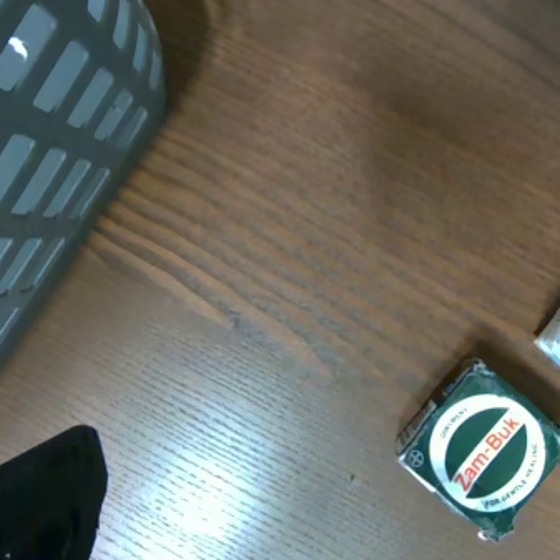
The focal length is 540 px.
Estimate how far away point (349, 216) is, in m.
0.29
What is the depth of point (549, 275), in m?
0.29
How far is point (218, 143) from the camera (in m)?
0.29
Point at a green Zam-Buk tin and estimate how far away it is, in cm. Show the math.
Position in the image: (481, 444)
Endpoints: (428, 400), (533, 492)
Apparent size = √((533 − 428)² + (492 − 400)²) = 140 px
Physical size ≈ 6.6 cm
Depth = focal length × physical size / apparent size = 540 × 6.6 / 140 = 25.5 cm
